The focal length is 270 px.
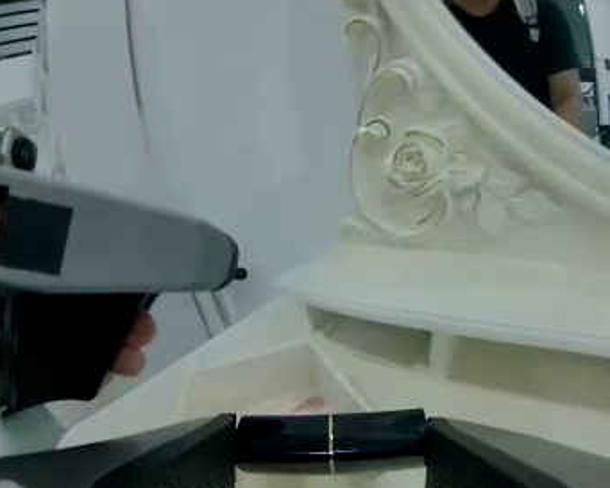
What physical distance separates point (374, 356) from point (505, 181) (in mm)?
215

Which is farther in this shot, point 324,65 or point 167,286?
point 324,65

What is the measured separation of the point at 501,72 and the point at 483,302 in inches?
7.71

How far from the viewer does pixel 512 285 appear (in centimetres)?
18.3

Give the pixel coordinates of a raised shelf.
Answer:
(607,313)

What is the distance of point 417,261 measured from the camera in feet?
0.867

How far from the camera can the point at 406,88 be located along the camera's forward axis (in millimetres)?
246

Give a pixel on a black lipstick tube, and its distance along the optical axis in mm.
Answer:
[305, 438], 75 mm

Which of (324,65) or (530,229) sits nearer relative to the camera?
(530,229)

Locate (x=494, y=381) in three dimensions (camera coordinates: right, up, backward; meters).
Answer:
(0.170, -0.119, -0.187)

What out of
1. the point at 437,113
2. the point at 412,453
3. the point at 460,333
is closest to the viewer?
the point at 412,453

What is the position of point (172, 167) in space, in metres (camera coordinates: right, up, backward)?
(-0.353, 0.211, -0.701)

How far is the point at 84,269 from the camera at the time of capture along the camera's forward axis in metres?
0.067

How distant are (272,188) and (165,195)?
464mm

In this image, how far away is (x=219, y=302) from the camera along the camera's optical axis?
737mm

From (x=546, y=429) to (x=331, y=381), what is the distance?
0.179 m

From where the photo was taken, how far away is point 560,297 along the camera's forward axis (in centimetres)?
15.0

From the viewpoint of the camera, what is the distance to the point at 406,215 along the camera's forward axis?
0.952 ft

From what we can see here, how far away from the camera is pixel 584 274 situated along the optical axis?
0.172 metres
